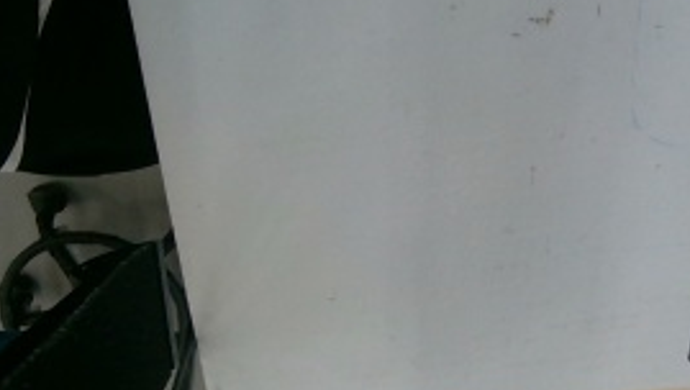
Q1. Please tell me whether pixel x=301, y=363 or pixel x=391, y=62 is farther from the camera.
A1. pixel x=301, y=363

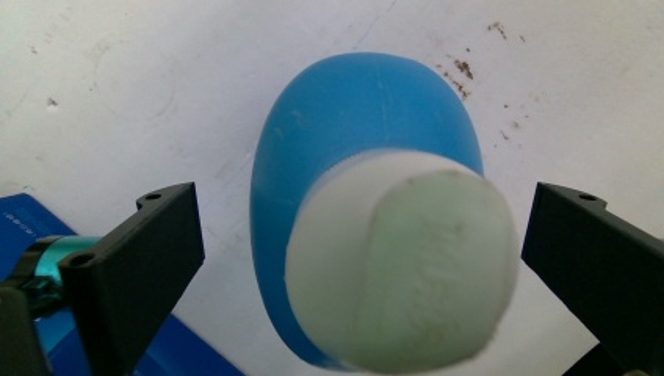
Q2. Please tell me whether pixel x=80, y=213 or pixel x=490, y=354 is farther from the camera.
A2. pixel x=490, y=354

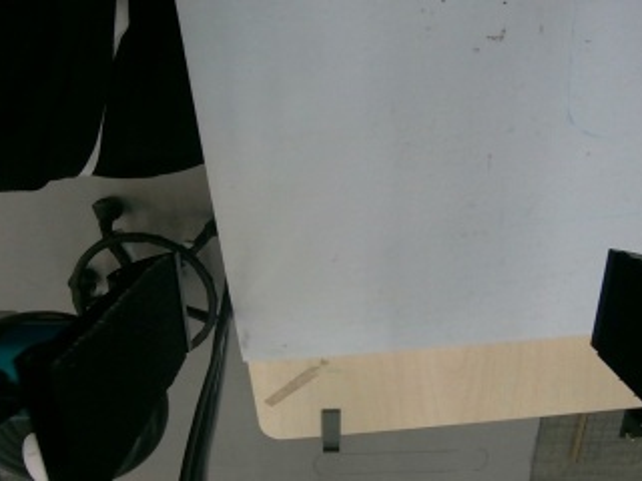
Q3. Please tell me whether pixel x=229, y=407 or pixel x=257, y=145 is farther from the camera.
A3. pixel x=229, y=407

